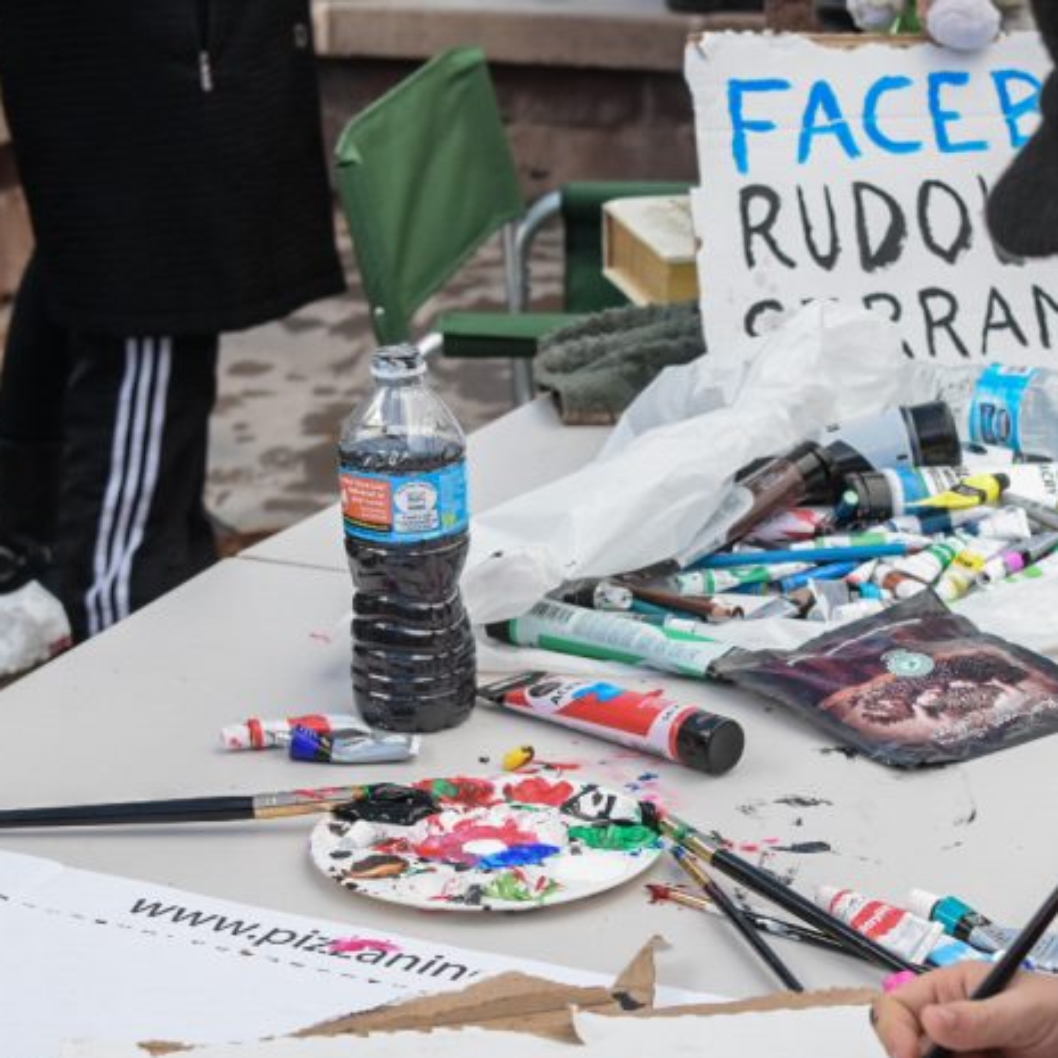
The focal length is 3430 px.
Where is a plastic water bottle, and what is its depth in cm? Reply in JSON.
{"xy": [406, 551], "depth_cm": 167.7}
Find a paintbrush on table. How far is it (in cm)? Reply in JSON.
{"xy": [128, 811], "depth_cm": 159.4}
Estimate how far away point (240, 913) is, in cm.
151.2
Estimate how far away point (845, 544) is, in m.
1.900
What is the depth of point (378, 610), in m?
1.701
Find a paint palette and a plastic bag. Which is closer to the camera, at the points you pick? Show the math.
Paint palette: pixel (488, 845), depth ≈ 157.1 cm
Plastic bag: pixel (683, 458), depth ≈ 190.8 cm
Depths: 157.1 < 190.8
Answer: paint palette
